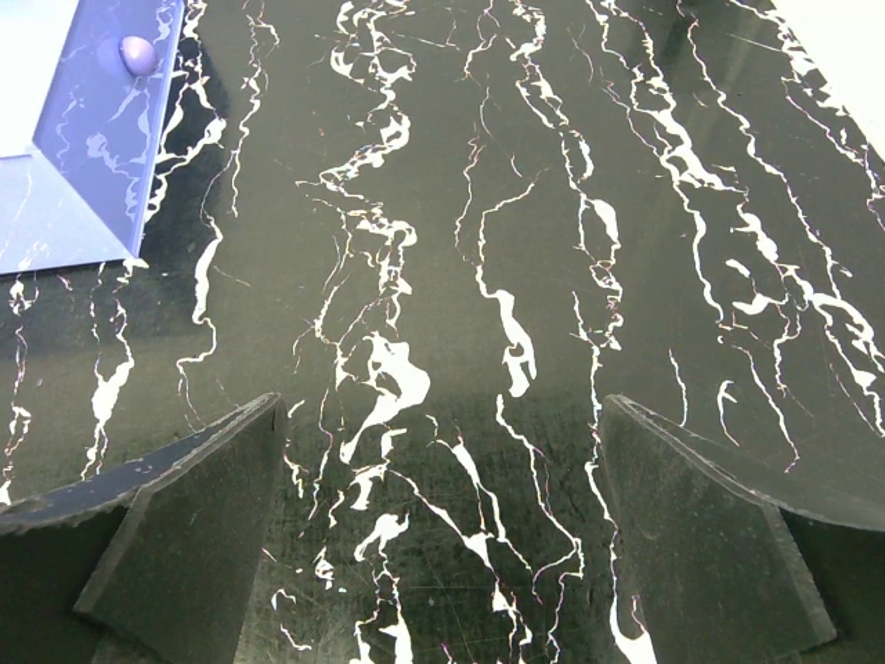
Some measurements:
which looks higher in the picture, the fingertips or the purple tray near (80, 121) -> the purple tray near (80, 121)
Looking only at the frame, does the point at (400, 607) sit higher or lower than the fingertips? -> lower
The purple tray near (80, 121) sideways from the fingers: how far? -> left 15.9 cm
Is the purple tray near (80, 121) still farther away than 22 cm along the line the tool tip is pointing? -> no
